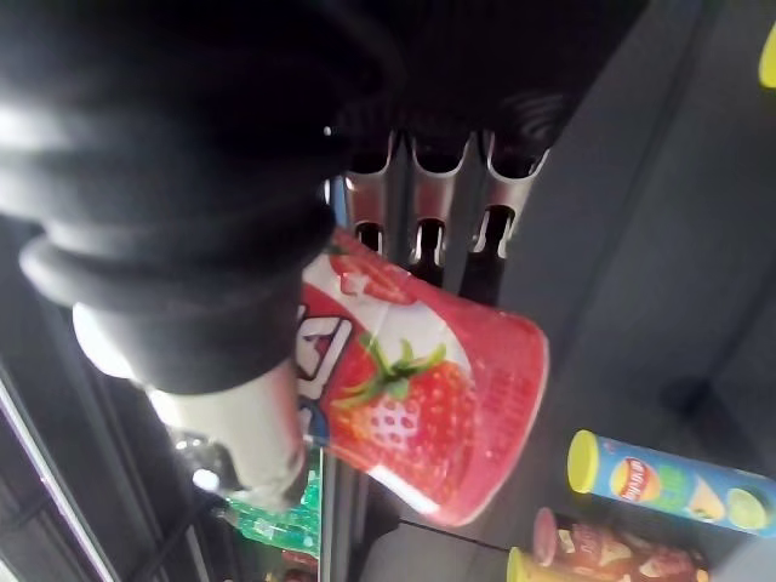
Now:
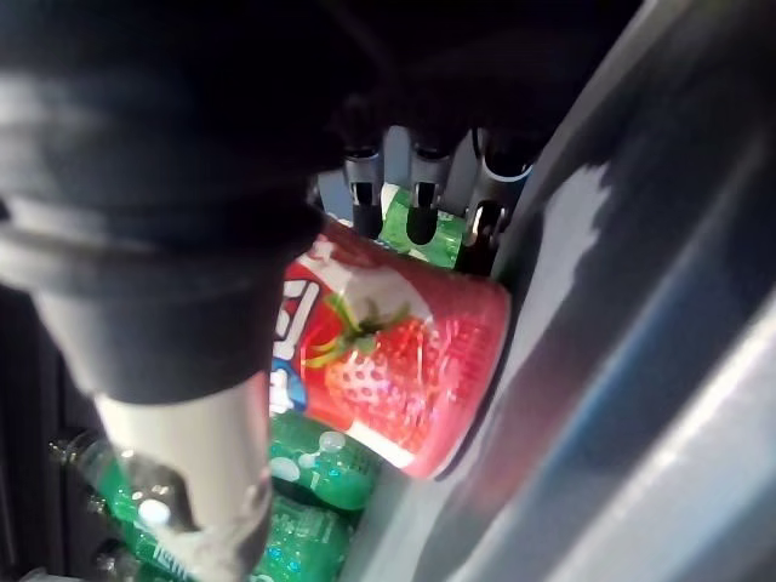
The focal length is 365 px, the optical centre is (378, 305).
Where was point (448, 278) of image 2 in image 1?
on the gripper
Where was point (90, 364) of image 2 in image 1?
on the gripper
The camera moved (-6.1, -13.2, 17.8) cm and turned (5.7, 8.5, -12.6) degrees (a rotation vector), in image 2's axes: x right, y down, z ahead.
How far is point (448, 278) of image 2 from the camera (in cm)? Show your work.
In image 1: it moves with the camera, so can't triangulate
Estimated depth ≈ 10.5 cm
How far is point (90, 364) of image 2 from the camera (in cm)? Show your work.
In image 1: it moves with the camera, so can't triangulate
Estimated depth ≈ 5.7 cm
